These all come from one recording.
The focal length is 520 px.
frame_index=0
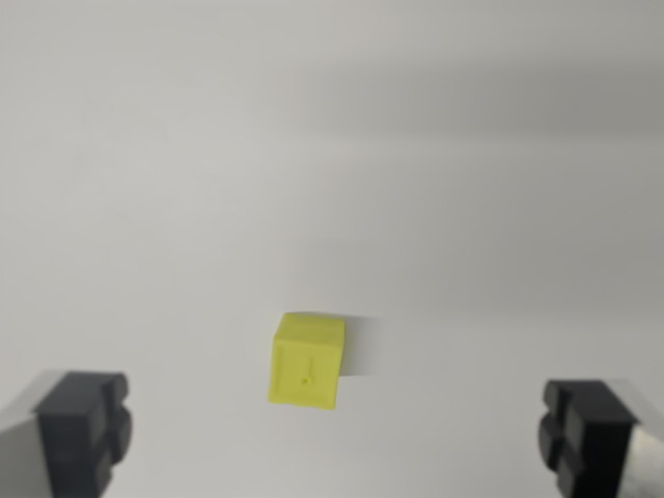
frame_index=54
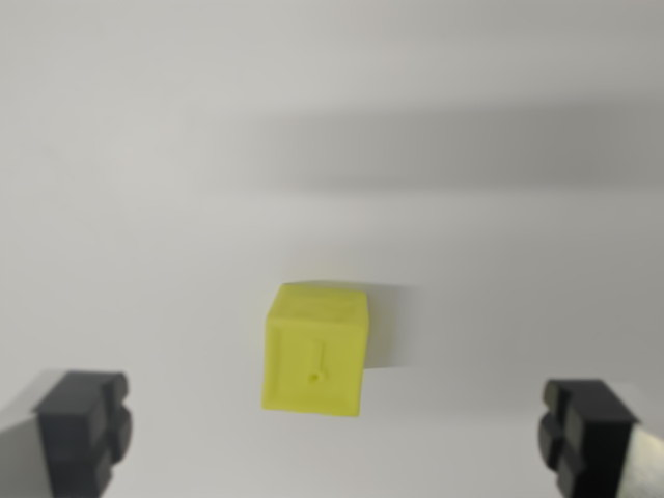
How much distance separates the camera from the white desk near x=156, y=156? 0.304 m
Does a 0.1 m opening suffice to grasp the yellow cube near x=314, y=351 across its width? Yes
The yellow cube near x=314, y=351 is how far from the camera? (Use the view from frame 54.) 0.279 m
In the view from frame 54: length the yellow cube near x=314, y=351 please 0.076 m
